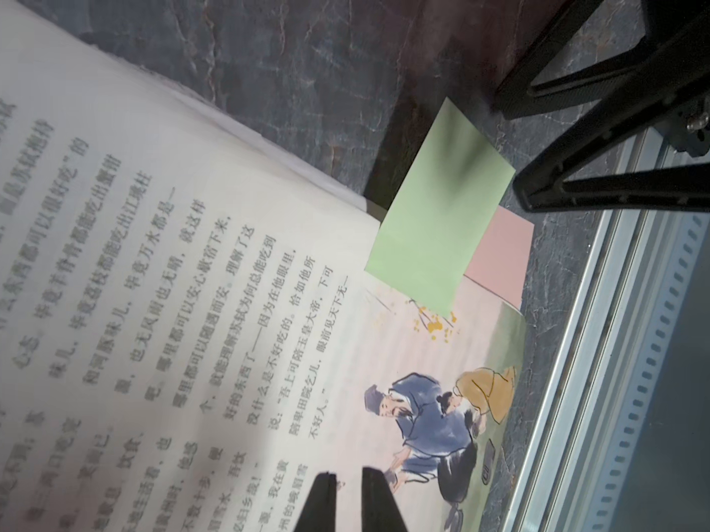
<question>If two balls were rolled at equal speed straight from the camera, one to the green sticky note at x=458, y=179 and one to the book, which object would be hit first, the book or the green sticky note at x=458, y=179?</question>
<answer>the book</answer>
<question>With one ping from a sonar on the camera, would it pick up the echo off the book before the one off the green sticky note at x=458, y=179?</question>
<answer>yes</answer>
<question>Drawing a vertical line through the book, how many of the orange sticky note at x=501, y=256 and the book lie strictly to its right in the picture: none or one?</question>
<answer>one</answer>
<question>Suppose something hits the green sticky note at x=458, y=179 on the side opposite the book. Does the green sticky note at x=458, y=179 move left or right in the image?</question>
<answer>left</answer>
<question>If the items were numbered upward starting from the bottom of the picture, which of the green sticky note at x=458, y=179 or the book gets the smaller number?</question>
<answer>the book</answer>
